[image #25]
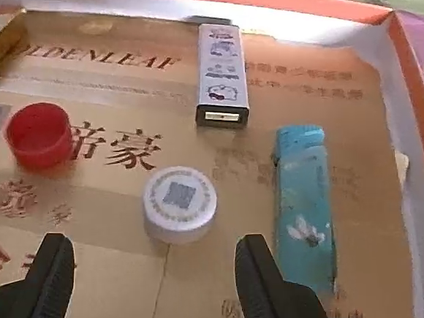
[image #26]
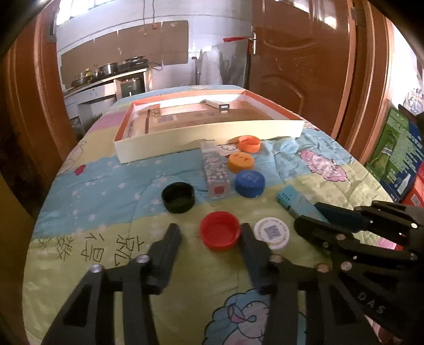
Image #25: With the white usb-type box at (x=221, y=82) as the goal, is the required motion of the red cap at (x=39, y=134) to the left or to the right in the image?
right
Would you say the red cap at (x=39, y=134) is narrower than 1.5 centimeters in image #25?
no
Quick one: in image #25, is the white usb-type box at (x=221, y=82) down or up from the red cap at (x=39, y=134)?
up
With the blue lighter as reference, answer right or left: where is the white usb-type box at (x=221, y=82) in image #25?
left
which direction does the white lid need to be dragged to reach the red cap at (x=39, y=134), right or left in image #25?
left
